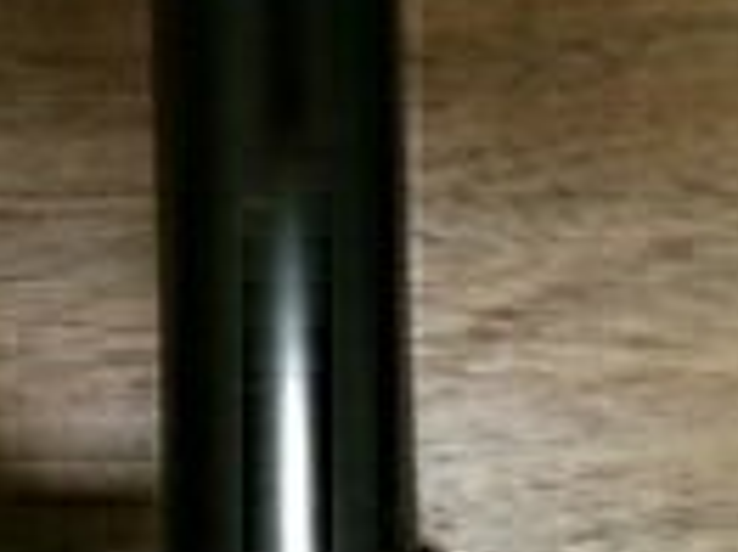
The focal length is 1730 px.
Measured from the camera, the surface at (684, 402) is 21.5 cm away.
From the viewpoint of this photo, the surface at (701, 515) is 21.6 cm away.
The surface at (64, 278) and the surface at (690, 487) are 7.9 cm apart.
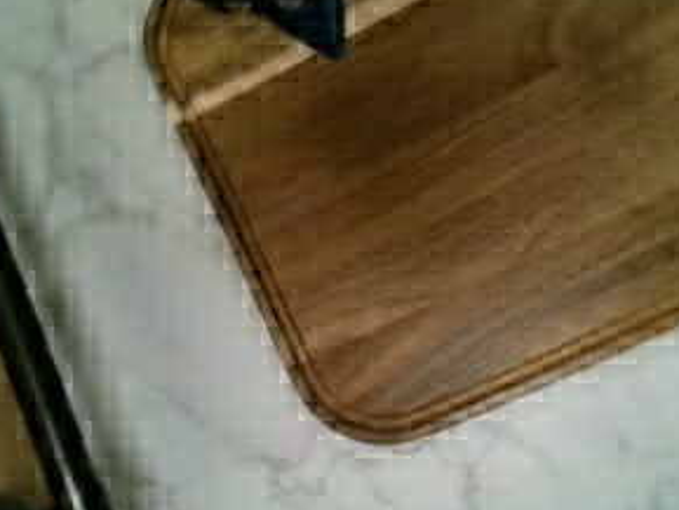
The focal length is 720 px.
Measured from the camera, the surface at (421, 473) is 40.4 cm away.
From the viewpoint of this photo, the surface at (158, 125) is 44.4 cm away.
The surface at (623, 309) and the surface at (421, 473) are 14.3 cm apart.
